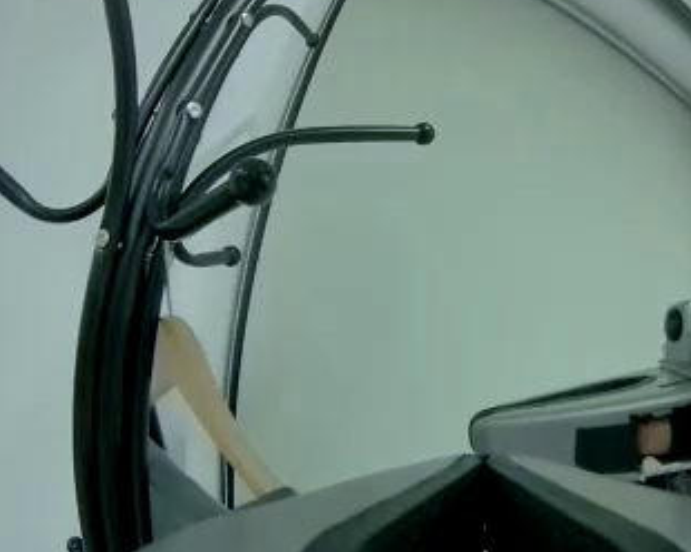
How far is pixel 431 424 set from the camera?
0.67m

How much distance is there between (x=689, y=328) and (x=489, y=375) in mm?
642

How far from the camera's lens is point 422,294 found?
70.3 centimetres

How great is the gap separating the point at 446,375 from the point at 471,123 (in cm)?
62.0

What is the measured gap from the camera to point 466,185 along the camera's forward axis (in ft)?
2.45

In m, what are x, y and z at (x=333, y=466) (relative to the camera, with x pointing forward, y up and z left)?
(0.650, -0.382, 0.046)

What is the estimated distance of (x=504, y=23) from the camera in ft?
2.75

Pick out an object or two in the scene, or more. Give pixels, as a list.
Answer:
- hanger [206,401]

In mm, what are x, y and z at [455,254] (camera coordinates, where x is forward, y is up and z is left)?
(720, 50, -239)

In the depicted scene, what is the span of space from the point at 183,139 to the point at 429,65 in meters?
0.77

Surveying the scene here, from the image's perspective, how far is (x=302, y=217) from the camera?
70.6 cm

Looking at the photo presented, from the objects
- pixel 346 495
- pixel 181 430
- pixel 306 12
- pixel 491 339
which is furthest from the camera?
pixel 491 339

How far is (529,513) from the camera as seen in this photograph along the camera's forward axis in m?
0.07

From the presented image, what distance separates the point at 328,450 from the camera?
2.141 ft

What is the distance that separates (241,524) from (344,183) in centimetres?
69.7

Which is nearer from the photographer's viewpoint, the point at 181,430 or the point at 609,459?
the point at 609,459

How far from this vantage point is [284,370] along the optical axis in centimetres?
66.6

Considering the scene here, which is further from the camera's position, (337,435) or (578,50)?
(578,50)
